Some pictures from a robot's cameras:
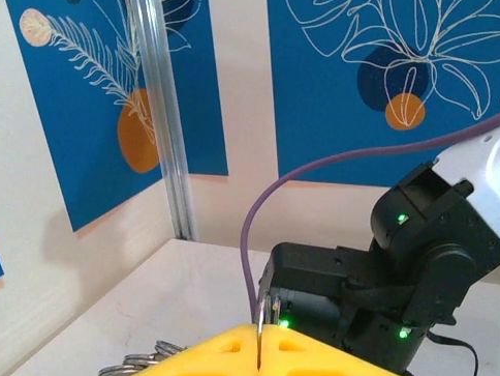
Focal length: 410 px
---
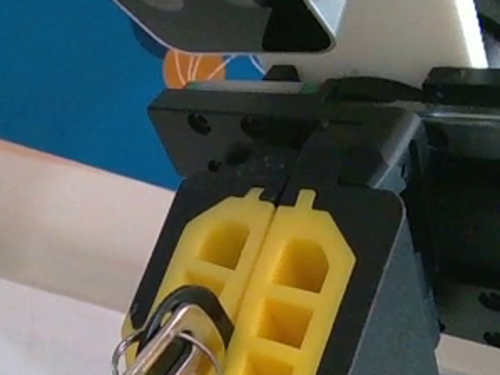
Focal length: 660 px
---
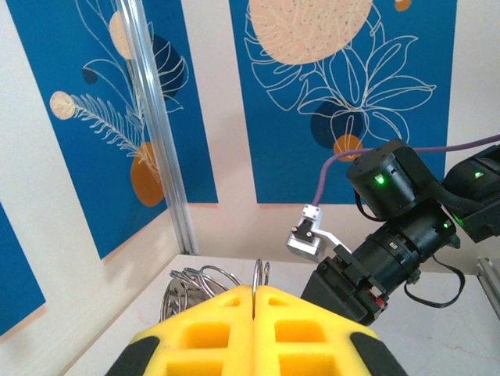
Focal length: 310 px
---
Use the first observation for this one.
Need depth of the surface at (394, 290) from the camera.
approximately 26.0 cm

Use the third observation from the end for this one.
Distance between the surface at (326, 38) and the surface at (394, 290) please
approximately 51.3 cm

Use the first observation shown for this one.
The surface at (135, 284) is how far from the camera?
approximately 72.9 cm

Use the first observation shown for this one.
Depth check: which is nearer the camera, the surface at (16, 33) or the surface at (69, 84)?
the surface at (16, 33)

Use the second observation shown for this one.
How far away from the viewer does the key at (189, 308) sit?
approximately 11.4 cm

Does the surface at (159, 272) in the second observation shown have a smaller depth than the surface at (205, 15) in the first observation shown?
yes

